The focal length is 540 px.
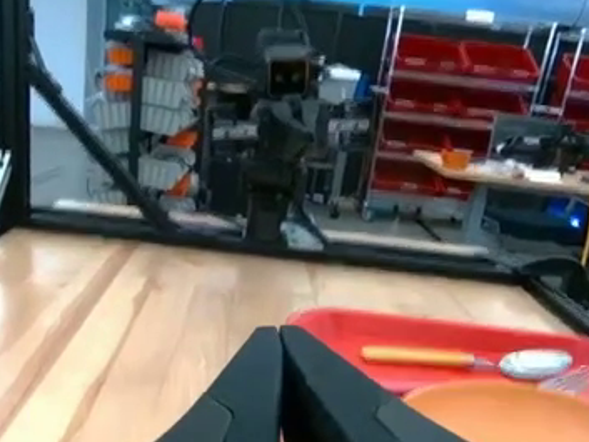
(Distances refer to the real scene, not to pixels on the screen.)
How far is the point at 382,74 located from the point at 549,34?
3.732 feet

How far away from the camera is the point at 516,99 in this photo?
3902 mm

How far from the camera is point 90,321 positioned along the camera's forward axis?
1.599ft

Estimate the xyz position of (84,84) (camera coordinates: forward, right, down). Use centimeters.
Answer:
(421.6, -169.7, -110.4)

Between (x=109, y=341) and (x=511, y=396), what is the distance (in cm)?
32.9

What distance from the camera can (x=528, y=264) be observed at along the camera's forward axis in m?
0.780

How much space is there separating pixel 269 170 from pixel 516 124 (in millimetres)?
2356

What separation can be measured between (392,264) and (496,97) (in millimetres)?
3481

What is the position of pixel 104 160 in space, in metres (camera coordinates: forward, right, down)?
(0.699, -0.255, -0.081)

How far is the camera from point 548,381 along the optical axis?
0.511 metres

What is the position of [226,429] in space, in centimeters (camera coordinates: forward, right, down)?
(6.2, -0.8, 2.5)

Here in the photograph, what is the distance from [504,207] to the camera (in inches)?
125.62

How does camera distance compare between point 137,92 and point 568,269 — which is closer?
point 568,269

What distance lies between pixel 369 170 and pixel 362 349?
354.1 cm

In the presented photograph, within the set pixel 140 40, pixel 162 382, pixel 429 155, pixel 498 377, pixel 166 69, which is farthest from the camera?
pixel 429 155

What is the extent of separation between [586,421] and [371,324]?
19.6cm

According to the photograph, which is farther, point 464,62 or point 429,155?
point 464,62

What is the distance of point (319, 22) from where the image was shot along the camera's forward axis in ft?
12.415

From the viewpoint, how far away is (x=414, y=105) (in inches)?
152.18

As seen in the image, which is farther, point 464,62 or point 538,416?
point 464,62

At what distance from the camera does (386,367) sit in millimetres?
496

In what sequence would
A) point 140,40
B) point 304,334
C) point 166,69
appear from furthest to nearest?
point 166,69, point 140,40, point 304,334

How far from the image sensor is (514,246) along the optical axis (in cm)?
321.5
